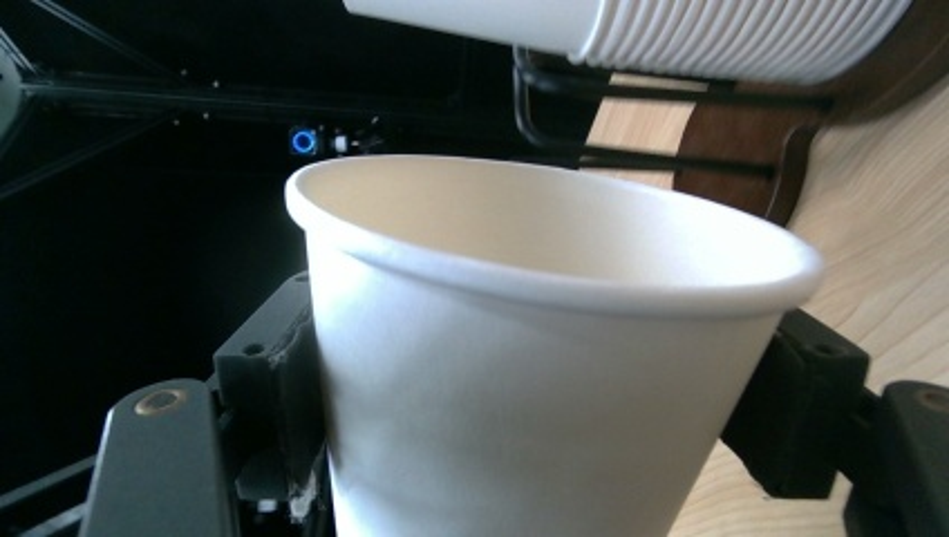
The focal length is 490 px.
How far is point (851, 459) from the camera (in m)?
0.07
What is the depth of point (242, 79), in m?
1.38
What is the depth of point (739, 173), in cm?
22.2
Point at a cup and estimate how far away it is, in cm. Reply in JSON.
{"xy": [538, 370], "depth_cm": 5.2}
